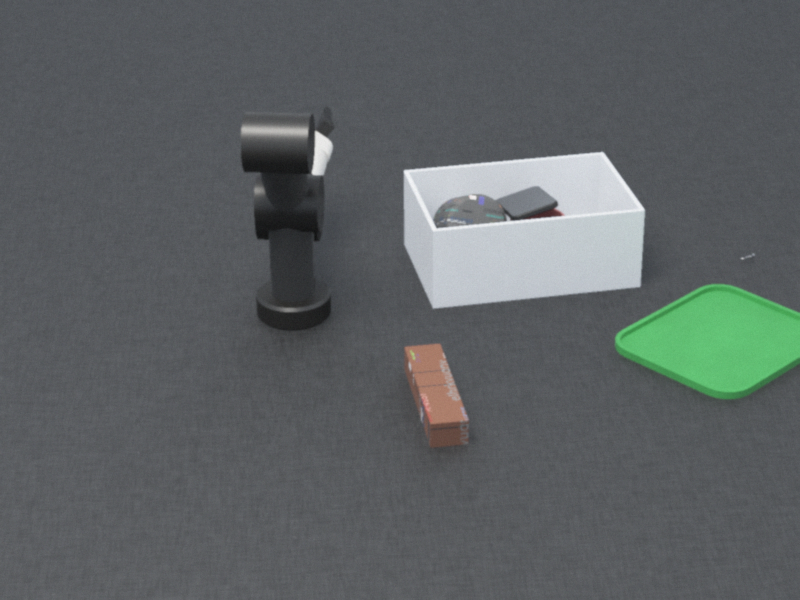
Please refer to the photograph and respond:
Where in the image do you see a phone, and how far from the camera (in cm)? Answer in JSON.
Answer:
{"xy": [527, 203], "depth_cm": 269.3}

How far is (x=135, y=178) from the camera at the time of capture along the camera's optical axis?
303.6cm

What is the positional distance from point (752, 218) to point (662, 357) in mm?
459

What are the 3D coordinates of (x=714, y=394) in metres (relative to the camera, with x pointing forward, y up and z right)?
(2.437, -0.121, 0.402)

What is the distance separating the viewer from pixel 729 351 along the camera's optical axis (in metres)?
2.535

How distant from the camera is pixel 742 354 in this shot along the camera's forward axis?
8.293 ft

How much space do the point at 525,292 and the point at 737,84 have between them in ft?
2.913

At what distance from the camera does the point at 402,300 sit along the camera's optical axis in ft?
8.769

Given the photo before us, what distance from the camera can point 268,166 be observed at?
7.934 feet

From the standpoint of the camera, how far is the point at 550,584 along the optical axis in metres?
2.098

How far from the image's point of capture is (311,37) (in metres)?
3.581

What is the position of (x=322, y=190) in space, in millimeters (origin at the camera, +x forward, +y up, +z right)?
(2567, 147, -104)

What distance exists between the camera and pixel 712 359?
2.517m

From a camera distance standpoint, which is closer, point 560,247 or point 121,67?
point 560,247

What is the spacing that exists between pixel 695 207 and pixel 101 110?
3.430ft

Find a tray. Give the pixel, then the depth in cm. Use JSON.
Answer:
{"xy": [716, 341], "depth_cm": 255.8}

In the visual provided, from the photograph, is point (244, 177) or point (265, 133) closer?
point (265, 133)

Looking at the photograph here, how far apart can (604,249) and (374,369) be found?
0.390 m

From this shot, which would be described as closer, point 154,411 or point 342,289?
point 154,411
